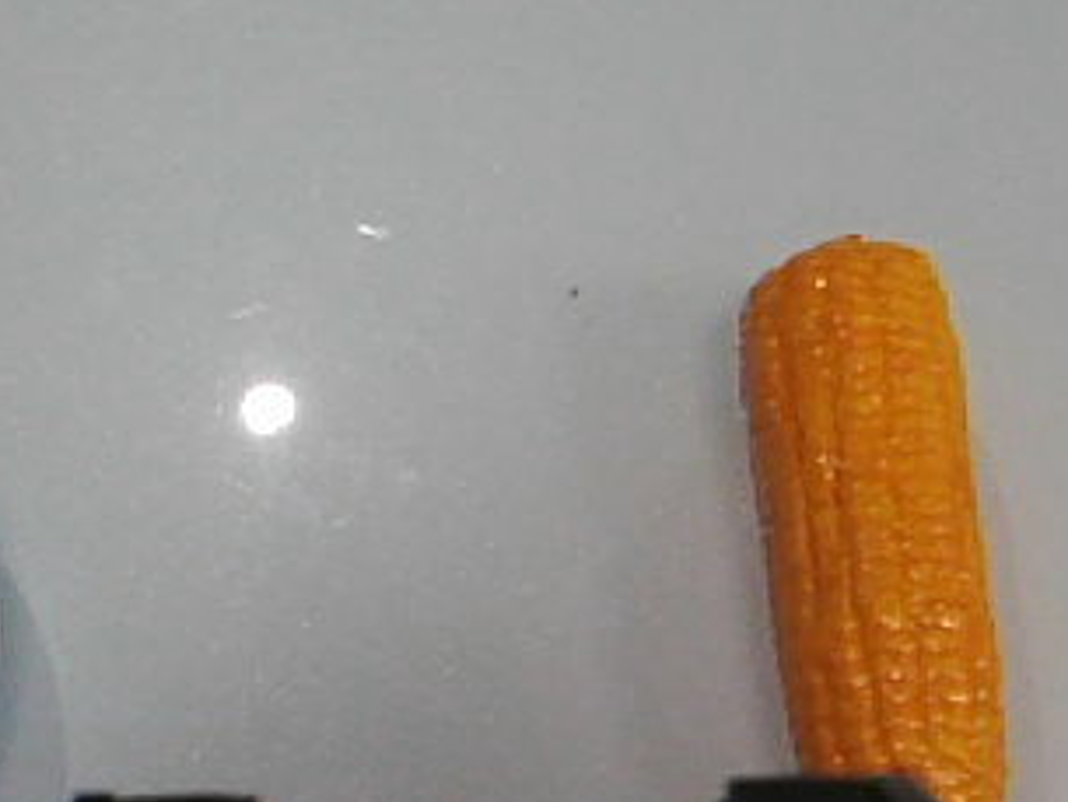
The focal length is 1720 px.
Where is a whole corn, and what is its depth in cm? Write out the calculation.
Pixel: (880, 607)
Edges: (768, 554), (977, 528)
Apparent size = √((977 − 768)² + (554 − 528)²) = 211 px
Actual size ≈ 3.9 cm
Depth = focal length × actual size / apparent size = 1720 × 3.9 / 211 = 31.8 cm
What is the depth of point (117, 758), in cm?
36.2
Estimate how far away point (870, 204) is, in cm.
40.6
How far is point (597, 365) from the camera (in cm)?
39.4
